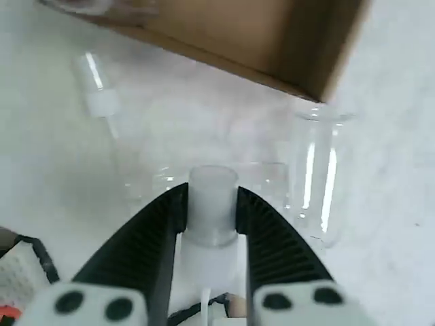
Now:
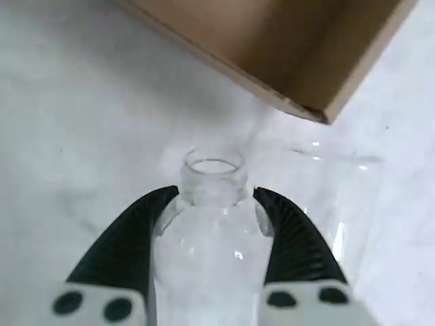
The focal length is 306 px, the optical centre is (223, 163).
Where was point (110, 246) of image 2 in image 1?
on the gripper
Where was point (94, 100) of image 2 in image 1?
[178, 110]
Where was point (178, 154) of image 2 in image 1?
[235, 134]
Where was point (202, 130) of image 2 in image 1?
[248, 116]
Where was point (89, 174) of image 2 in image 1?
[182, 156]
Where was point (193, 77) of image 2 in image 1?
[237, 83]
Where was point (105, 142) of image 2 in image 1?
[189, 135]
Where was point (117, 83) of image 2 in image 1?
[190, 97]
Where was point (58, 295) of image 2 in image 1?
on the gripper
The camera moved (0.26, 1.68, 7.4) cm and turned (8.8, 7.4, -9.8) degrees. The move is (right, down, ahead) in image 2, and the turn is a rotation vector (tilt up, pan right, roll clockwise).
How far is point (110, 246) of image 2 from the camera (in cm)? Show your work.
In image 1: it moves with the camera, so can't triangulate
Estimated depth ≈ 9.3 cm
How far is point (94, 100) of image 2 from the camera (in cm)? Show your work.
In image 1: (178, 110)
Lens distortion: small
Without the rotation = (178, 110) rotated by (-8.8, -7.4, 9.8) degrees = (144, 146)
Shift in x = 144 - 94 = 50 px
Pixels from centre = 144 - 223 = -79 px
Depth = (focal length · move right - pixels from centre · move ahead) / shift = (306 · 0.26 - (-79) · 7.4) / 50 = (79.56 - (-584.6)) / 50 = 664.16 / 50 = 13.3 cm
